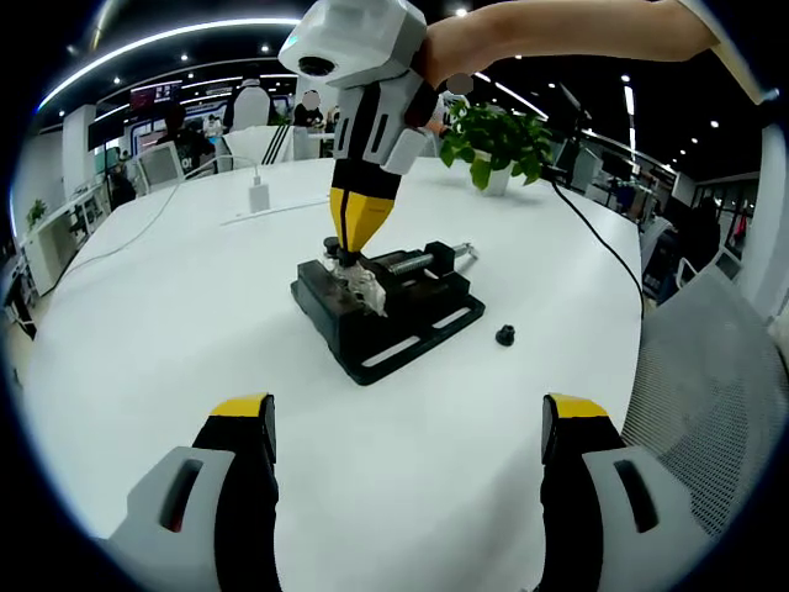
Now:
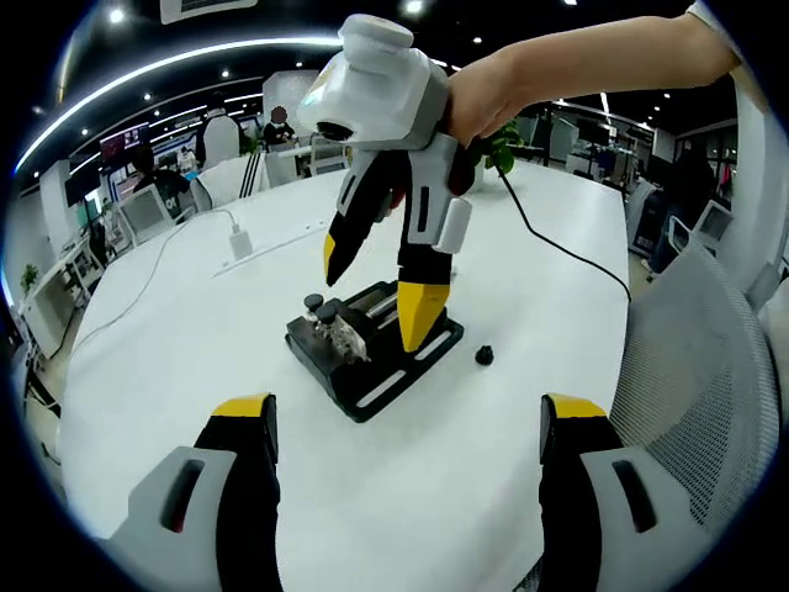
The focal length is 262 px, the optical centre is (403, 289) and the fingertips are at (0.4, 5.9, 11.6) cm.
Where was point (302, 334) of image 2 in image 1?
[314, 276]
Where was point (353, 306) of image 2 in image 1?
[374, 261]
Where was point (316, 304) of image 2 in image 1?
[335, 245]
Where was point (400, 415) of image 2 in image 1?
[409, 381]
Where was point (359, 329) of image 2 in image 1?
[379, 280]
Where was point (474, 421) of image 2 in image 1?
[490, 400]
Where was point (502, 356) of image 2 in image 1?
[523, 340]
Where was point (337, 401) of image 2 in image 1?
[340, 358]
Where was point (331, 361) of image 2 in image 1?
[344, 305]
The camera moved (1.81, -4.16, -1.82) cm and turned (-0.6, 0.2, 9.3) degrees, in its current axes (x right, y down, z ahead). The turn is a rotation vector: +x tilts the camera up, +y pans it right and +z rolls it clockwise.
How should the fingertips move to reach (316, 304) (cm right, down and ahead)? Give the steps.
Match in image 1: (335, 245)
Lens distortion: small
Without the rotation = (335, 245) rotated by (0.6, -0.2, -9.3) degrees = (327, 254)
Shift in y = 254 − 304 = -50 px
Pixels from centre = 254 − 289 = -35 px
Depth = (focal length × move down − pixels from centre × move ahead) / shift = (262 × (-4.16) − (-35) × (-1.82)) / (-50) = (-1089.92 − 63.7) / (-50) = -1153.62 / (-50) = 23.1 cm
Right of the camera ≈ -8.0 cm
Down from the camera ≈ 1.4 cm
From the fingertips = (right, down, depth) − fingertips = (-8.0, 1.4, 23.1) − (0.4, 5.9, 11.6) = (-8.4, -4.5, 11.5) cm
Is that point where the fingertips would close? no
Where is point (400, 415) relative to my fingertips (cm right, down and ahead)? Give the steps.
Match in image 1: (409, 381)
Lens distortion: too large to triangulate
Depth ≈ 20.2 cm
Right of the camera ≈ -0.3 cm
Down from the camera ≈ 10.6 cm
From the fingertips = (right, down, depth) − fingertips = (-0.3, 10.6, 20.2) − (0.4, 5.9, 11.6) = (-0.7, 4.7, 8.6) cm
Is that point where the fingertips would close? no
